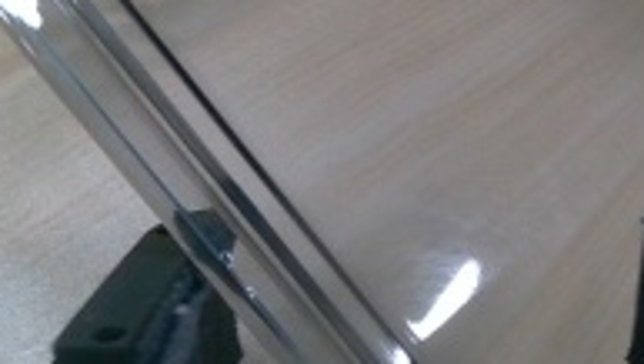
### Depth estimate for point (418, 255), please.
12.6 centimeters

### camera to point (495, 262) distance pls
13.1 centimeters

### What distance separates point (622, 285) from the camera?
13.9 centimeters

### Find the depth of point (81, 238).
10.8 centimeters

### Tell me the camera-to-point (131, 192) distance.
11.4 centimeters

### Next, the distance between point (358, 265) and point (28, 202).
5.2 centimeters

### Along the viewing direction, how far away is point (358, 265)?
12.2 centimeters

